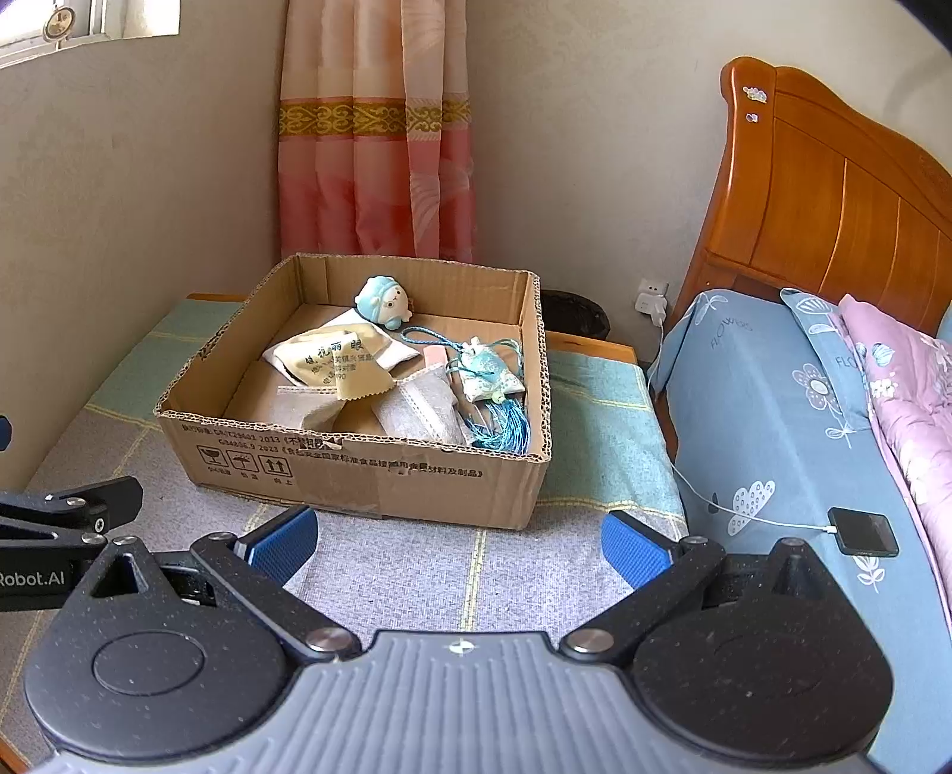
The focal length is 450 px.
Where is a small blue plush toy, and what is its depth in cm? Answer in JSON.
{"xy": [382, 302], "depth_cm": 40.8}
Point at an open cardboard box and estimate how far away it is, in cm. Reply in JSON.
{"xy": [369, 477], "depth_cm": 25.9}
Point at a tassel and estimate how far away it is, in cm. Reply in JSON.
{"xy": [507, 427], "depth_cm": 33.1}
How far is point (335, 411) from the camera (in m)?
0.318
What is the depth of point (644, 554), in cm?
10.2
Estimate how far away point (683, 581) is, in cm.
7.0
